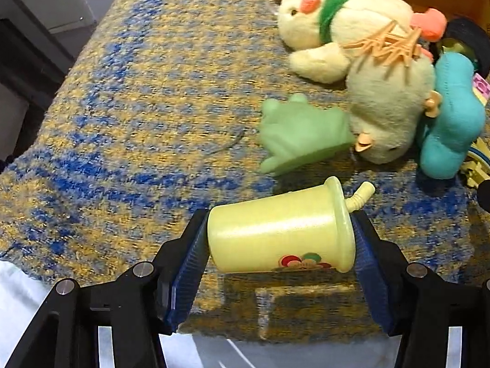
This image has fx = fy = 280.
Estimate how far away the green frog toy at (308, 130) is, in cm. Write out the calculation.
Physical size ≈ 4.8 cm
Edge pixels: (259, 140), (349, 123)
Size in pixels = √((349 - 259)² + (140 - 123)²) = 92 px
Distance = focal length · physical size / size in pixels = 280 · 4.8 / 92 = 14.6 cm
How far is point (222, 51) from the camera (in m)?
0.220
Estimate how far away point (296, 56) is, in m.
0.204
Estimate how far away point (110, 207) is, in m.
0.160
